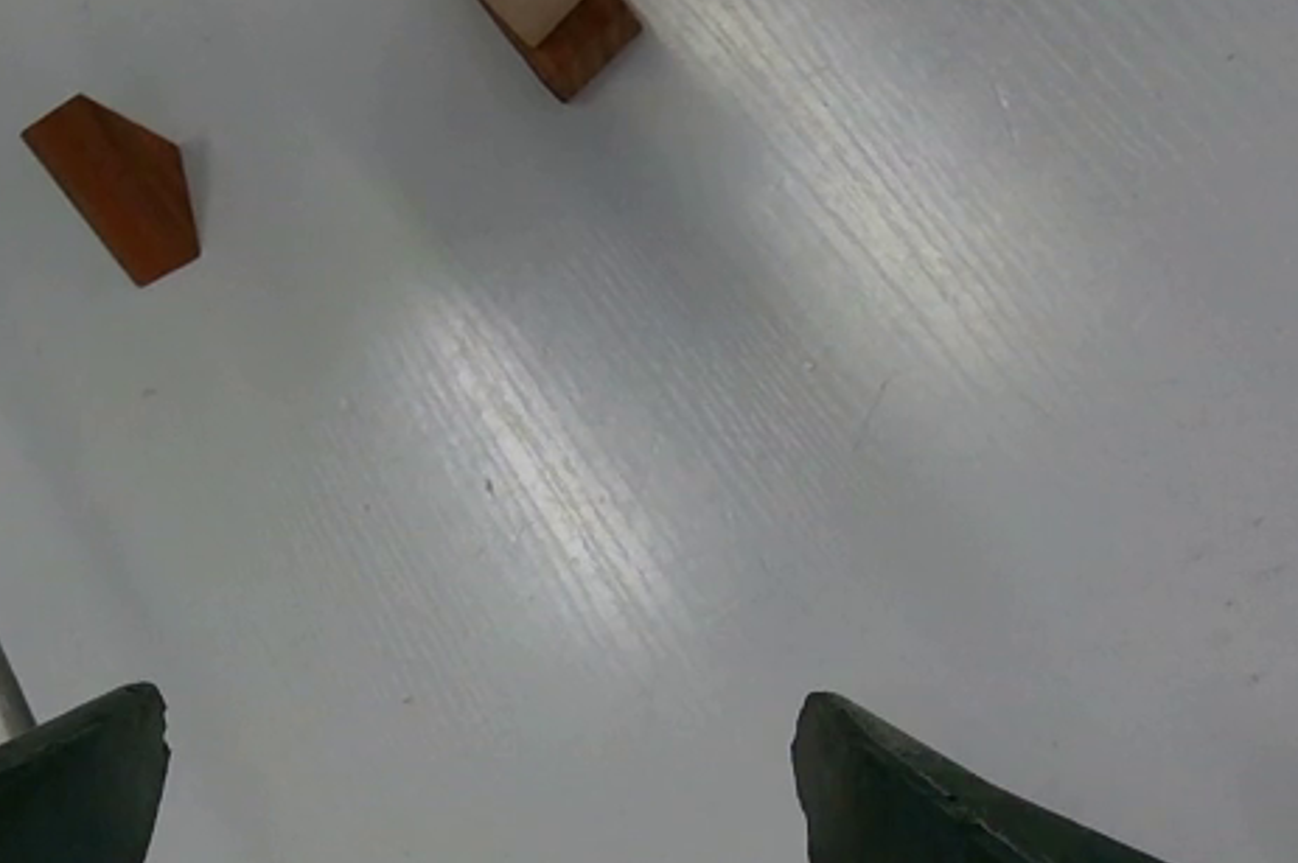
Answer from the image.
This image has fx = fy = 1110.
The depth of the block located at [116, 169] is 352 millimetres.
The estimated width of the block located at [116, 169] is 37 millimetres.
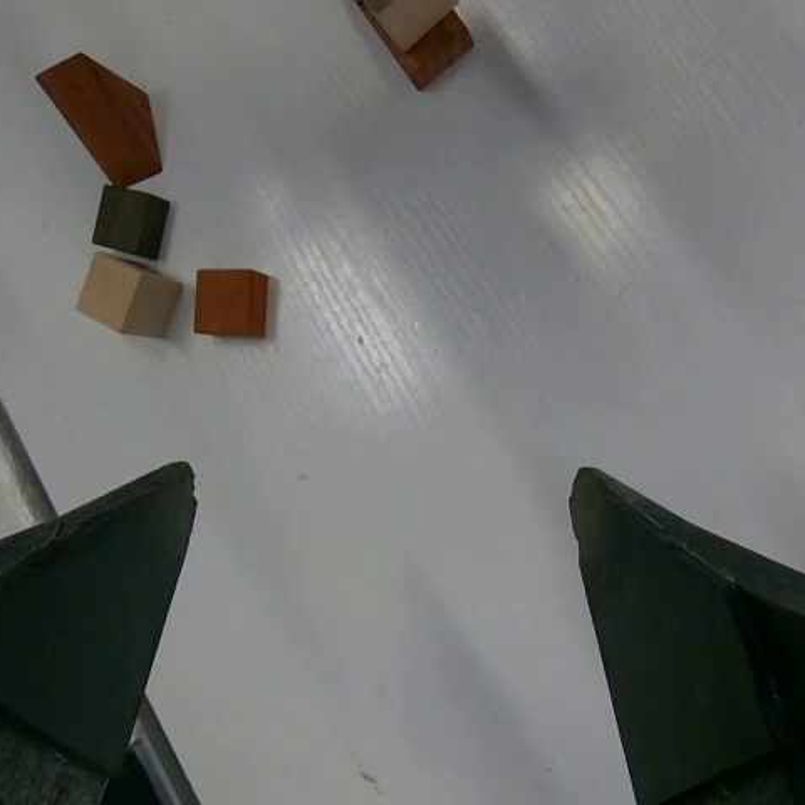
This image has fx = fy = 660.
The depth of the tan cube located at [128, 297] is 296 millimetres.
The estimated width of the dark cube located at [131, 218] is 33 millimetres.
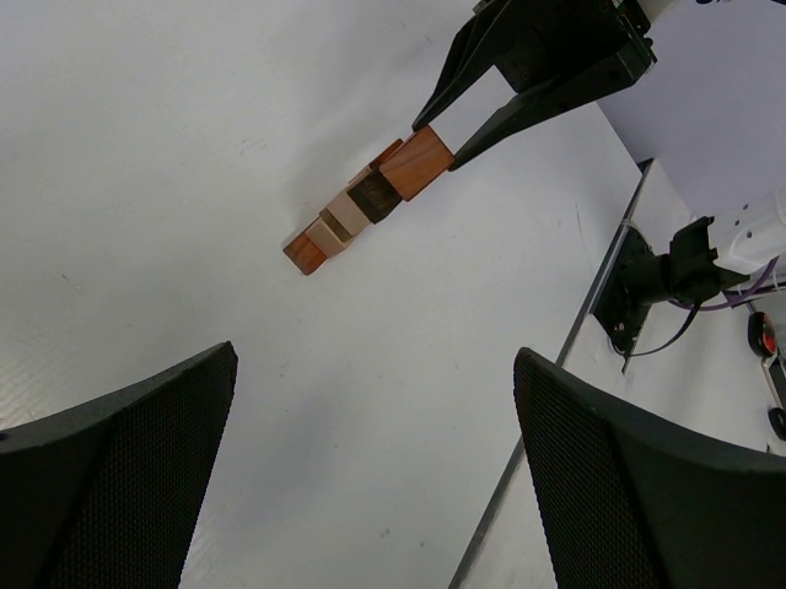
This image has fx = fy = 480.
The depth of the block located at [415, 165] is 307 millimetres.
